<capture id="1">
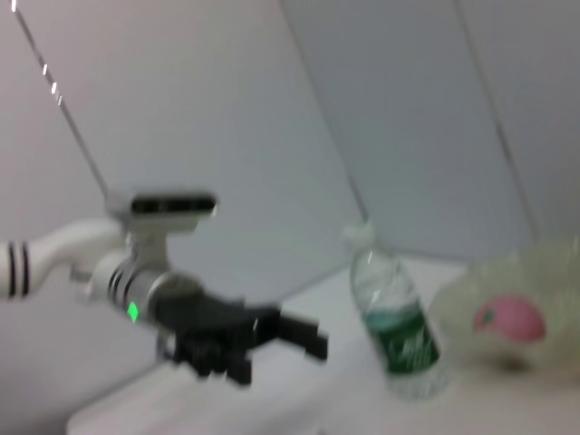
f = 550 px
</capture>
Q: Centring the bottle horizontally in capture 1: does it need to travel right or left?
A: left
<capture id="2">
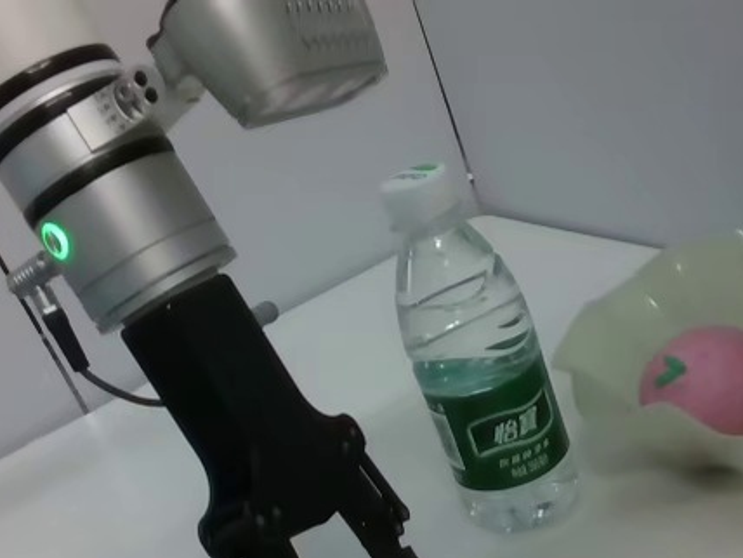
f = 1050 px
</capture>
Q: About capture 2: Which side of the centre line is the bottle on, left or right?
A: right
